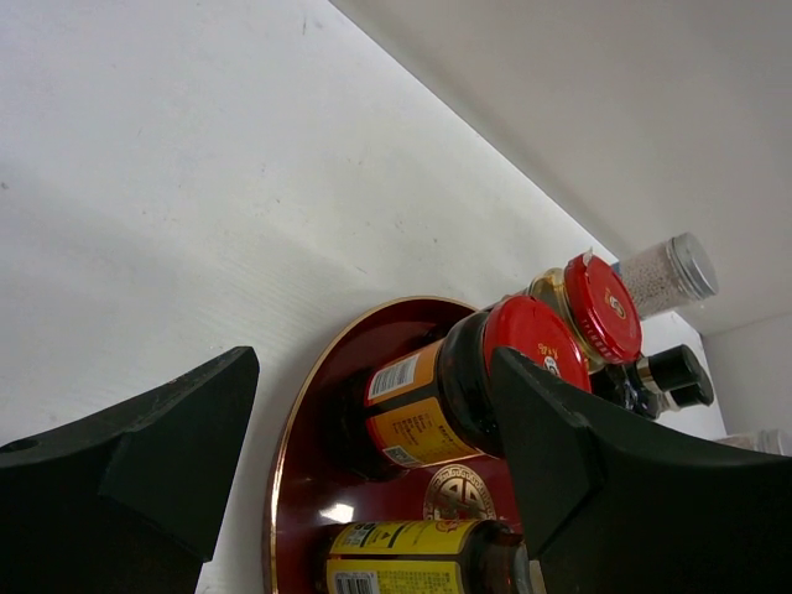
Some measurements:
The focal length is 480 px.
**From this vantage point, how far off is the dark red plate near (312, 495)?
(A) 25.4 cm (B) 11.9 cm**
(A) 25.4 cm

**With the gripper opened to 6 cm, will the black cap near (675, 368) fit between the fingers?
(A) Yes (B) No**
(A) Yes

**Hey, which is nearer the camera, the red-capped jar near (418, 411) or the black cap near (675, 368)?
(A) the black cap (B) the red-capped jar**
(B) the red-capped jar

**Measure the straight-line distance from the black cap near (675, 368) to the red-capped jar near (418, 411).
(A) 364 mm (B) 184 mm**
(B) 184 mm

